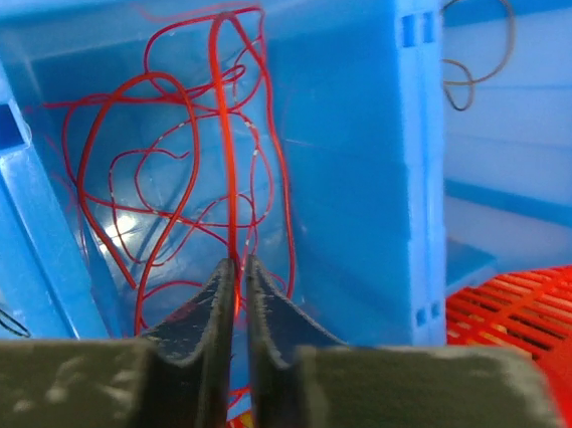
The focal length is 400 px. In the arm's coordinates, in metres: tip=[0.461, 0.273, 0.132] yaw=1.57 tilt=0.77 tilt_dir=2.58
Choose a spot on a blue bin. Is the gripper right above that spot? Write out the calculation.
Blue bin: pixel (508, 145)
Spot straight below the gripper: (164, 209)
Error right in the picture ≈ 0.235 m
Error up in the picture ≈ 0.037 m
Picture right, in the arm's axes = (cos(yaw), sin(yaw)) = (cos(1.57), sin(1.57)) = (0.001, 1.000)
Picture up, in the arm's axes = (-sin(yaw), cos(yaw)) = (-1.000, 0.001)
Move = error right · picture right + error up · picture up = 0.235 · (0.001, 1.000) + 0.037 · (-1.000, 0.001) = (-0.037, 0.235) m
New position = tip + move = (0.461, 0.273) + (-0.037, 0.235) = (0.424, 0.508) m
Distance to move = √((-0.037)² + 0.235²) = 0.238 m
Lined up (within 0.02 m)? 0.238 ≥ 0.02, so no
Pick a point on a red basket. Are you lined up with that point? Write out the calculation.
Red basket: pixel (522, 310)
Spot straight below the gripper: (164, 209)
Error right in the picture ≈ 0.262 m
Error up in the picture ≈ -0.093 m
Picture right, in the arm's axes = (cos(yaw), sin(yaw)) = (cos(1.57), sin(1.57)) = (0.001, 1.000)
Picture up, in the arm's axes = (-sin(yaw), cos(yaw)) = (-1.000, 0.001)
Move = error right · picture right + error up · picture up = 0.262 · (0.001, 1.000) + (-0.093) · (-1.000, 0.001) = (0.093, 0.262) m
New position = tip + move = (0.461, 0.273) + (0.093, 0.262) = (0.554, 0.535) m
Distance to move = √(0.093² + 0.262²) = 0.278 m
Lined up (within 0.02 m)? 0.278 ≥ 0.02, so no
